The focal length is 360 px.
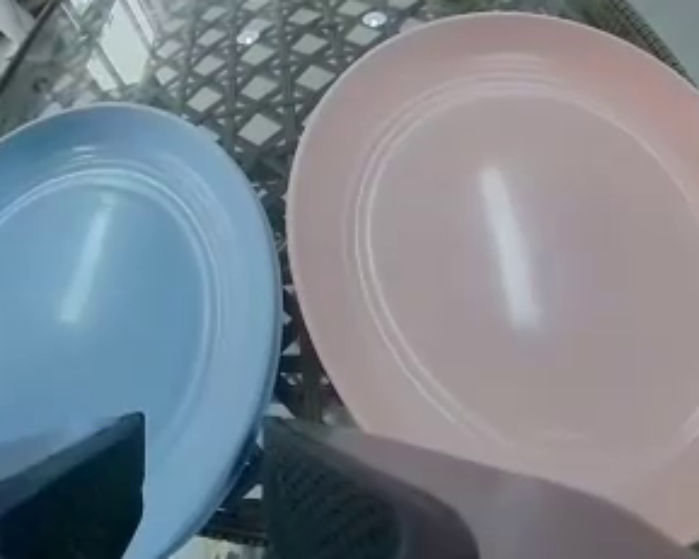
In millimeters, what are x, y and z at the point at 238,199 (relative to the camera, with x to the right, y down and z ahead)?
(-43, -32, 139)

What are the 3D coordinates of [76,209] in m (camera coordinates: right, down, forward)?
(-0.125, -0.032, 0.135)

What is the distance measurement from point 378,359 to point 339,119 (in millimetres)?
107

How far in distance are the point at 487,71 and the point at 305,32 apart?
0.144 m

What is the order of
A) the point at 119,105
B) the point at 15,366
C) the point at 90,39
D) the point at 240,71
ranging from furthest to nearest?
the point at 90,39 > the point at 240,71 > the point at 119,105 > the point at 15,366

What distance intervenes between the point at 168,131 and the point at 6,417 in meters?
0.156

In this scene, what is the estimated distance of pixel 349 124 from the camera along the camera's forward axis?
17.0 centimetres

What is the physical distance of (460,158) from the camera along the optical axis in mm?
191

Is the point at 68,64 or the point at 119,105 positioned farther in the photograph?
the point at 68,64

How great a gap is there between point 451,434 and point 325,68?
23.0cm

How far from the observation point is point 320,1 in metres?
0.268

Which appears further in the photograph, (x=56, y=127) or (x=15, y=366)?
(x=56, y=127)

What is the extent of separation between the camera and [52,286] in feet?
0.414

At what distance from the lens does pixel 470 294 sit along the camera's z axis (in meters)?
0.169

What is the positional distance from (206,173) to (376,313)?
93 mm

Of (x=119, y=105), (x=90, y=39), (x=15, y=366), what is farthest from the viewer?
(x=90, y=39)

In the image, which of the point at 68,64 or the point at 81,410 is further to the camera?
the point at 68,64

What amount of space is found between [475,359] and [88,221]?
0.590 feet

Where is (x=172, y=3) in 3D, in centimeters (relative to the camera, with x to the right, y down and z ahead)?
(-15.9, -28.6, 28.1)

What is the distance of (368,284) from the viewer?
0.511 ft

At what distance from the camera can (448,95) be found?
196 mm

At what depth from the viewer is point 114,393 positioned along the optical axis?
4.77 inches

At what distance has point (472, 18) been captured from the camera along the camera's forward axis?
0.601 feet
